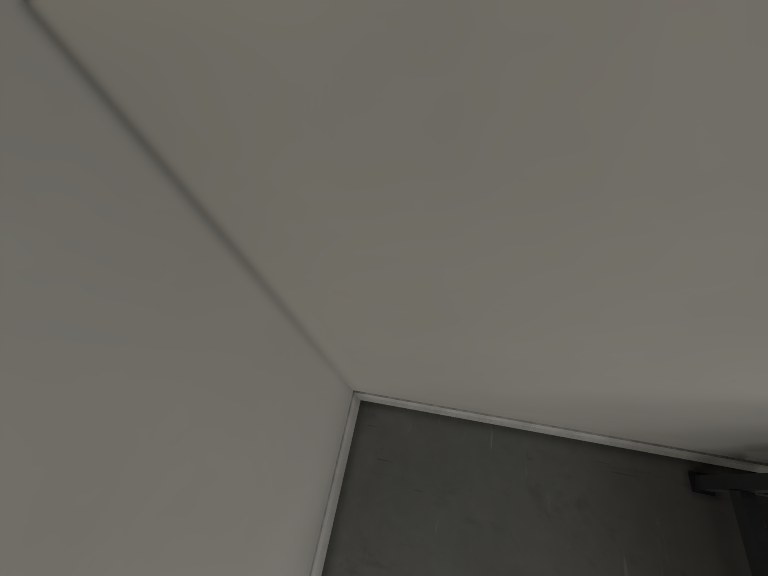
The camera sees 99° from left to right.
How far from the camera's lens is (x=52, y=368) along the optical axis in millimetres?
294

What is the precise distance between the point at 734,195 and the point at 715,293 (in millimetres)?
167

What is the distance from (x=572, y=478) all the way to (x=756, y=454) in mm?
495

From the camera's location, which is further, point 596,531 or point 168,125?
point 596,531

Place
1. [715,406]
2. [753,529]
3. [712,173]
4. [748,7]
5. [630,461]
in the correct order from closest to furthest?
[748,7], [712,173], [715,406], [753,529], [630,461]

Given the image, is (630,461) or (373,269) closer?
(373,269)

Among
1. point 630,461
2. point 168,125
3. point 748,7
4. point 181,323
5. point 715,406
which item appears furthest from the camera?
point 630,461

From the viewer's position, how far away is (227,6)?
227 millimetres

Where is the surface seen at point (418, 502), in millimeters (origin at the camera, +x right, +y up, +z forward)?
(121, -754, 1153)

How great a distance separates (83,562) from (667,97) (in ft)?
2.163

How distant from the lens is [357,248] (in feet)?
1.465

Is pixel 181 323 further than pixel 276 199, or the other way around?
pixel 181 323

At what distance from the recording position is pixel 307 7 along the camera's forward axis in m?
0.218

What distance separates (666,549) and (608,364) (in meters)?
0.896

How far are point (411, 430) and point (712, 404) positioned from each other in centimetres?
88.4

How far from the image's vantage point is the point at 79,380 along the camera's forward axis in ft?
1.038

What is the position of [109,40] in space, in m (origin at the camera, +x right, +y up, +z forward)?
(-0.221, 0.199, 0.264)

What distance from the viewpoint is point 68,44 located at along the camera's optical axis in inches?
10.77

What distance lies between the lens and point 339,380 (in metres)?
1.102

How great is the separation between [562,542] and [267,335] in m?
1.153

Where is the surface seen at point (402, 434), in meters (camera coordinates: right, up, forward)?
(0.072, -0.568, 1.272)

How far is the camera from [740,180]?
10.28 inches

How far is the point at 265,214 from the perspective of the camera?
421 mm
